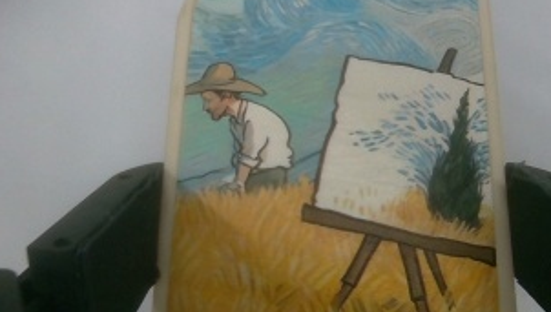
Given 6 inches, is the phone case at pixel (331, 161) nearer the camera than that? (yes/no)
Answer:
yes
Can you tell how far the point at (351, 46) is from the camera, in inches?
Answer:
3.3 inches
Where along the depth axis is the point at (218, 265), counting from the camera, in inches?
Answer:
3.0 inches
